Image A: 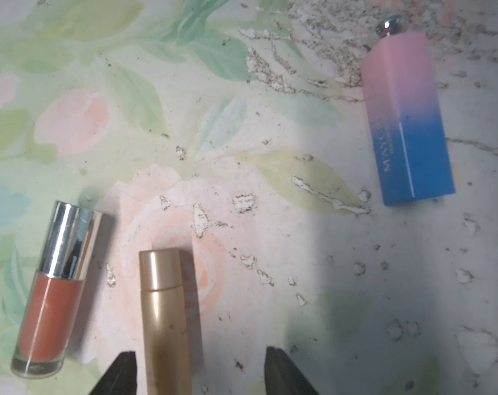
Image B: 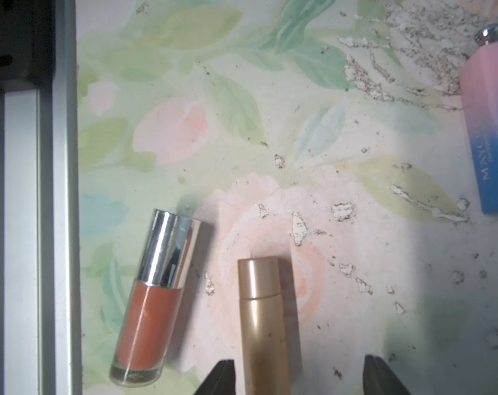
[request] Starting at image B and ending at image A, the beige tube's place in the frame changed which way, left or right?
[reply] Left.
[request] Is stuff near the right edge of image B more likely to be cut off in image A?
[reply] No.
